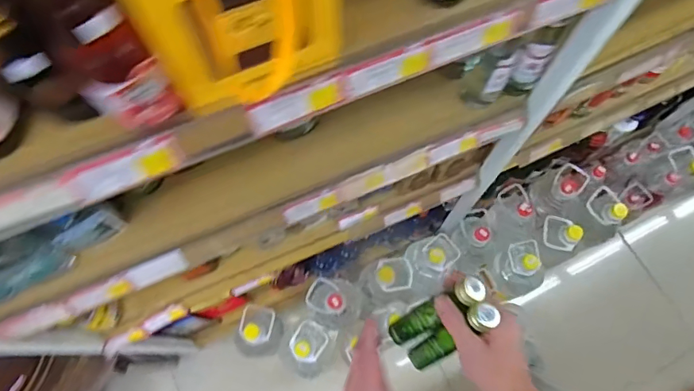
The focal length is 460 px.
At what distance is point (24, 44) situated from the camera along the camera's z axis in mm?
347

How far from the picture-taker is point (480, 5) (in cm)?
43.7

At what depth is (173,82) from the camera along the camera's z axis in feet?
1.200

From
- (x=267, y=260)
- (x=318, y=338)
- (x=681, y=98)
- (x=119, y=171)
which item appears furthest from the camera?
(x=681, y=98)

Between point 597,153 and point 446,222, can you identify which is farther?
point 597,153

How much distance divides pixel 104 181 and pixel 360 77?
0.835ft

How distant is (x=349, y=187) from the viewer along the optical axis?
0.725 m

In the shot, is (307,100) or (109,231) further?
(109,231)

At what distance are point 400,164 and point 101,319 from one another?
2.065ft

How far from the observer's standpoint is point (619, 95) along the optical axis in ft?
3.361

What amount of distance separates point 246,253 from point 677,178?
4.340 ft

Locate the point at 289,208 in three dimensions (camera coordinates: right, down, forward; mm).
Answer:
(-89, 20, 711)

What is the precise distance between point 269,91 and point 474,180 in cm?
74.0

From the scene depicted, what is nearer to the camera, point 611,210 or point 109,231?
point 109,231

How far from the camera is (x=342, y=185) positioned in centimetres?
71.9

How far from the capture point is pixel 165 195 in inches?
27.52

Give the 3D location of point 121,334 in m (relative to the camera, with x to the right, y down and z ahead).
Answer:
(-0.461, 0.284, 0.941)

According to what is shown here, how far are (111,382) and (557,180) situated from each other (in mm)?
1554

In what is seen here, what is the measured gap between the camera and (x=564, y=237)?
1.316 m

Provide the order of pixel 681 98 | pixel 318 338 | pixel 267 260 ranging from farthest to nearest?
pixel 681 98
pixel 318 338
pixel 267 260

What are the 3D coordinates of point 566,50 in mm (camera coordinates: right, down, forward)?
(280, -185, 587)

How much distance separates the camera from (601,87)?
0.759 metres

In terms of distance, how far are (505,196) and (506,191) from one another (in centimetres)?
2.6
